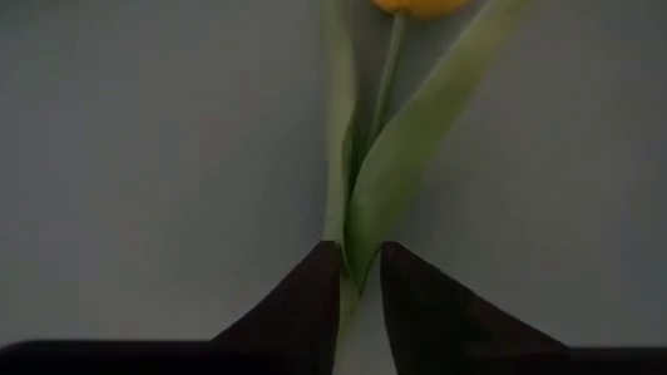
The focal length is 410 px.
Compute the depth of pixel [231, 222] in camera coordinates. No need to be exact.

In this image, the depth of pixel [231, 222] is roughly 0.13 m.

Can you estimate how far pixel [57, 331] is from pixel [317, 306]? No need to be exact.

A string stretched from pixel [317, 306] to pixel [57, 331] would measure 0.12 m.

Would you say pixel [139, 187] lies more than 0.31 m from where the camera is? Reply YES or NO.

NO

